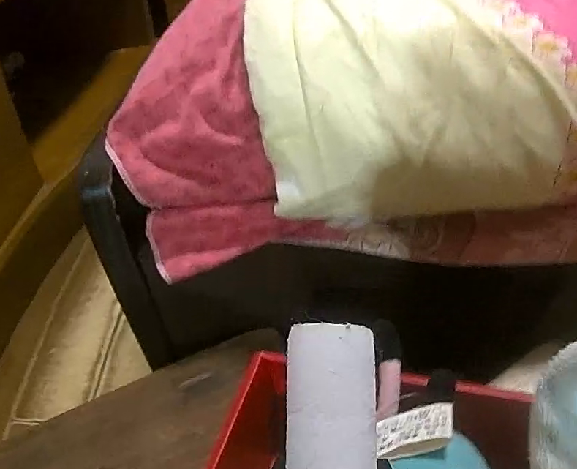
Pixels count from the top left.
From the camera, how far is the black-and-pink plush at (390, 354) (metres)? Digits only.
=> 0.26
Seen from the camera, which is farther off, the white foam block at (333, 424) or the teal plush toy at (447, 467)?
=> teal plush toy
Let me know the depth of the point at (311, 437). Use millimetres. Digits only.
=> 106
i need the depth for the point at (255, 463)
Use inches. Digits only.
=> 11
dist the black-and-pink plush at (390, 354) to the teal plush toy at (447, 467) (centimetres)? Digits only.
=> 7
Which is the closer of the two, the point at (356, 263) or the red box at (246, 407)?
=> red box at (246, 407)
